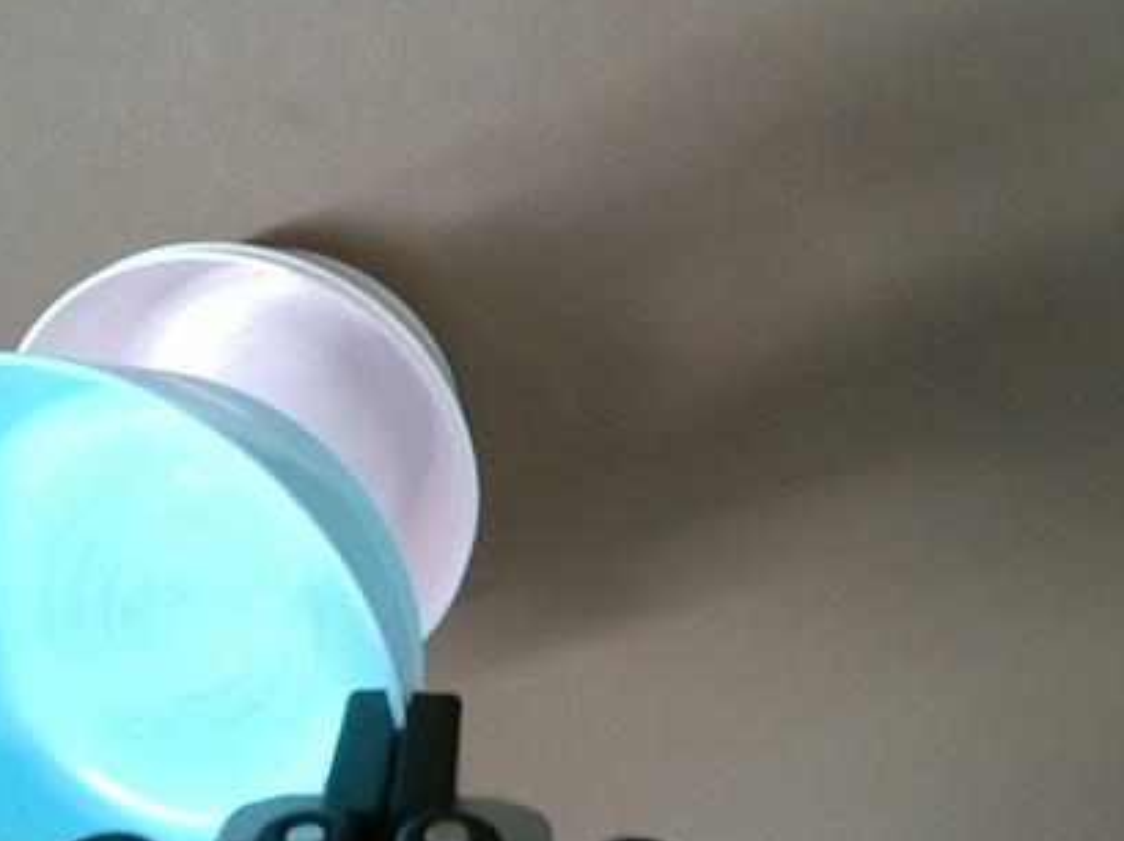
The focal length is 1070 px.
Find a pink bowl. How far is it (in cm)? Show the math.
Location: (298, 331)
Edges: (122, 261), (477, 512)
Size in the image = sqrt((477 - 122)^2 + (512 - 261)^2) = 435 px
True size ≈ 10.9 cm
Distance = focal length * true size / size in the image = 1070 * 10.9 / 435 = 26.8 cm
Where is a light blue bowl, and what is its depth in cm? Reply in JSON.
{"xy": [42, 600], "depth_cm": 19.7}
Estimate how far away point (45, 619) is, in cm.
19.7
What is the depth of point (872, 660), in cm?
30.0
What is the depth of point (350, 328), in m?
0.28
